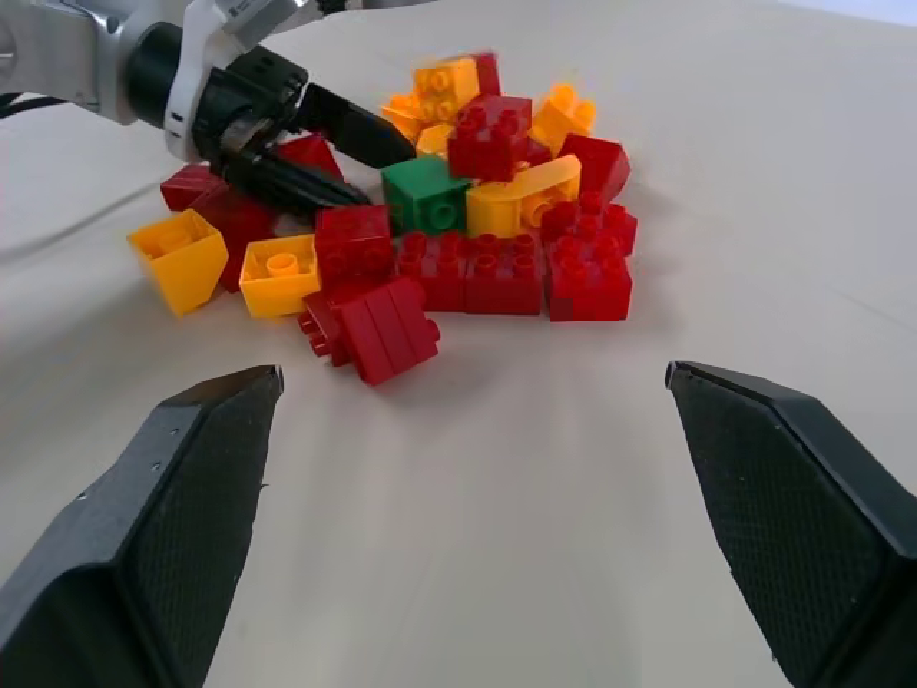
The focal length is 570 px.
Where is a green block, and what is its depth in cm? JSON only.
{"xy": [424, 199], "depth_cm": 25.9}
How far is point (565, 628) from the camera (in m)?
0.15
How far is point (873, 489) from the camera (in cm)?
6.2
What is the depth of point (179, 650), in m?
0.06
